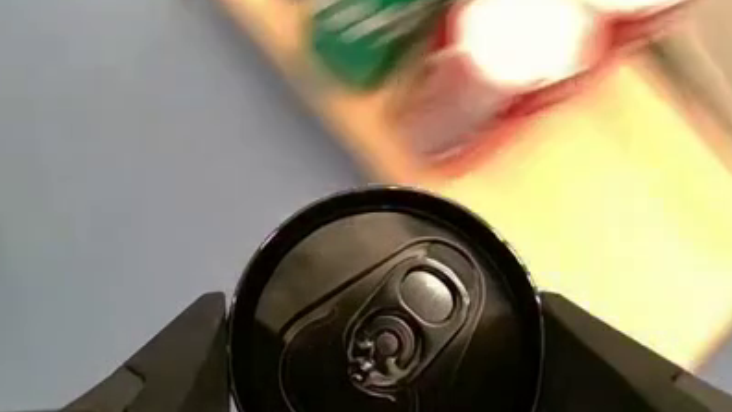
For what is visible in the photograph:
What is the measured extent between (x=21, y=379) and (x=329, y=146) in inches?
9.14

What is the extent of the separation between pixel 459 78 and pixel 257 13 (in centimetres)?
16.3

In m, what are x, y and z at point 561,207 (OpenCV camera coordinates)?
(0.120, 0.001, 0.382)

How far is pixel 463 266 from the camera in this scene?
0.325 ft

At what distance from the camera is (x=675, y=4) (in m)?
0.28

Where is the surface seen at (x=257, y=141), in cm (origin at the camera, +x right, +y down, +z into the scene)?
(-7.2, -4.2, 39.2)

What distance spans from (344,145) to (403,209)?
1.010 ft

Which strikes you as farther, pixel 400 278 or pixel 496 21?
pixel 496 21

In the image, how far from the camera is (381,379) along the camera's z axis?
9.3 centimetres

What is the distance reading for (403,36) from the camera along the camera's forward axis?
29.2 cm

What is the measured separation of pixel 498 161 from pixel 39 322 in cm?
28.9

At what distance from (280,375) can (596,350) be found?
4.7cm

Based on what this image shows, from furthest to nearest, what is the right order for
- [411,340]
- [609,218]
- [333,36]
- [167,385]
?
[609,218]
[333,36]
[411,340]
[167,385]

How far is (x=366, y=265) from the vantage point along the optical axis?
98 mm

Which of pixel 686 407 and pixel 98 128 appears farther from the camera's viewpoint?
pixel 98 128

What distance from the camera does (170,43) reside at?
15.59 inches

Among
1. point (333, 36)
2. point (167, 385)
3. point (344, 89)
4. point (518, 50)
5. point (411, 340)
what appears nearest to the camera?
point (167, 385)

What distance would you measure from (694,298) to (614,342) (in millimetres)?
335

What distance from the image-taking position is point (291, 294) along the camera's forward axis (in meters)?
0.10

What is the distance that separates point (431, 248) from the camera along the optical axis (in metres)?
0.10

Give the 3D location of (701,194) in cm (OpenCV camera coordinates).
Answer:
(21.8, -0.7, 40.6)

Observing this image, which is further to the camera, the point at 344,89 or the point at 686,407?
the point at 344,89

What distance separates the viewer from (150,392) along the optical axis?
0.07m
